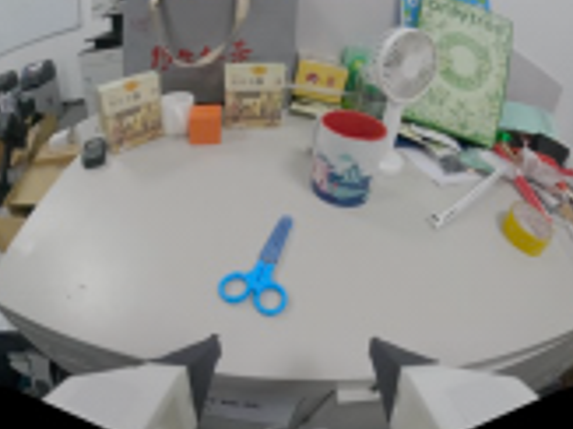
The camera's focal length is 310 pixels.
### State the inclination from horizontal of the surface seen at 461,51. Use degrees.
67

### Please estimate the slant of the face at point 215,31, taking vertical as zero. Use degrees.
5

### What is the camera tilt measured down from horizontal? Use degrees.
42

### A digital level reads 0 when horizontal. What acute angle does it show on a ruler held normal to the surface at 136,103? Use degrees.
1

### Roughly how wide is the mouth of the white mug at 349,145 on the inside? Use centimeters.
8

